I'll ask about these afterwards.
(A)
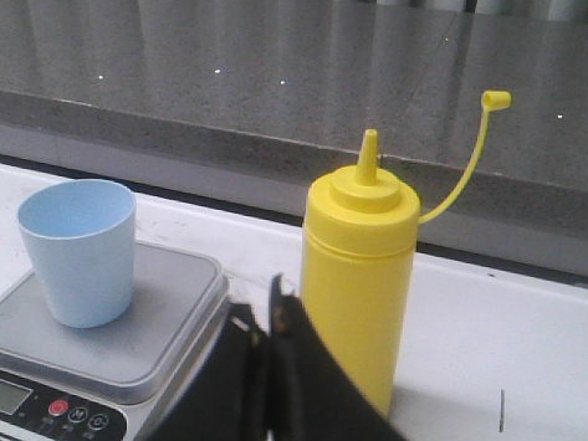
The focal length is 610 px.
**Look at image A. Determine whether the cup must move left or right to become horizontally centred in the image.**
right

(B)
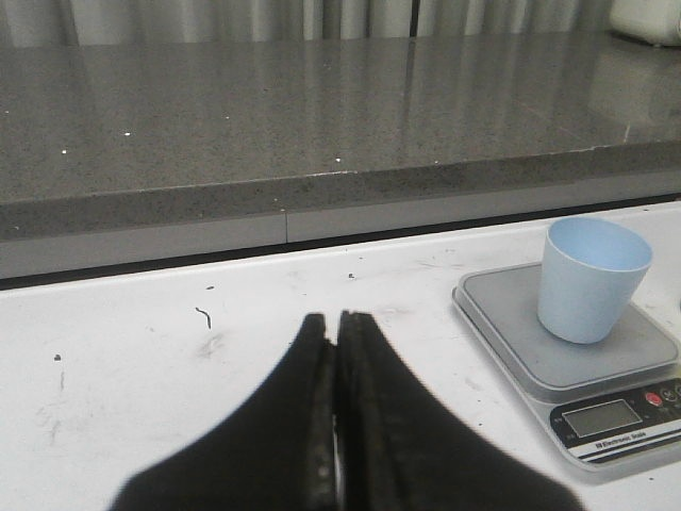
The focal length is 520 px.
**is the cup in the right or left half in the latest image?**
right

